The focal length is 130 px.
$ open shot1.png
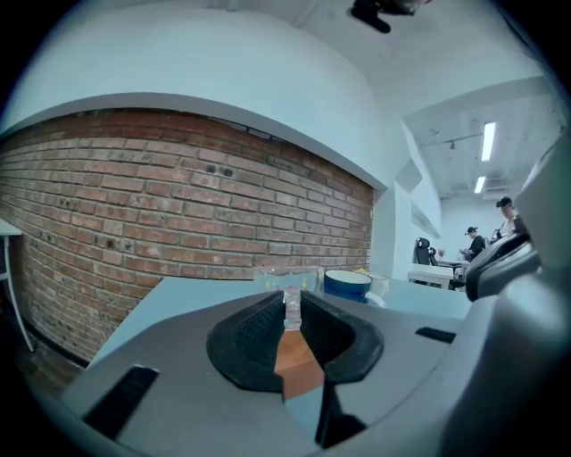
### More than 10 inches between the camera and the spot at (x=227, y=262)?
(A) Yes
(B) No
A

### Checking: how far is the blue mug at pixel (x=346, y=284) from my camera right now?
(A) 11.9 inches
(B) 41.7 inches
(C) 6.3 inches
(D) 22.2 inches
C

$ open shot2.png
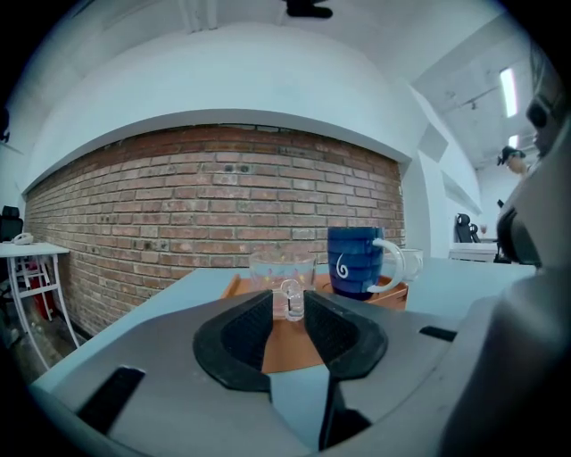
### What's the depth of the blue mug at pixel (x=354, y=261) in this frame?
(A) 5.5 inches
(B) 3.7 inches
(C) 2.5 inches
A

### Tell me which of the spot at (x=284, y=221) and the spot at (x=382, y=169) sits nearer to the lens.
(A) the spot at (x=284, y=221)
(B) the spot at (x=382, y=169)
A

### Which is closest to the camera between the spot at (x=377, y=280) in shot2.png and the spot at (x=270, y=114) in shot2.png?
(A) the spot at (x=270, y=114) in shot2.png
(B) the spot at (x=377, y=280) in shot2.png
B

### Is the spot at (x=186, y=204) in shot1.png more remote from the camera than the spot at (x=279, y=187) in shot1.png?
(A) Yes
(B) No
B

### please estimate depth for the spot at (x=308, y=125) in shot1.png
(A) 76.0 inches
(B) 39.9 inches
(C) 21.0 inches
C

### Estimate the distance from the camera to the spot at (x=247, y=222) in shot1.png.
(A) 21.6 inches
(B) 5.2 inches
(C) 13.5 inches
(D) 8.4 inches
A

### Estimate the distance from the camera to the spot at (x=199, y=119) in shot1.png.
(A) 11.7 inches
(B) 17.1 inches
B

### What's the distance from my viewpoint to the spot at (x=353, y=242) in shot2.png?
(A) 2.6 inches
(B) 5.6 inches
B

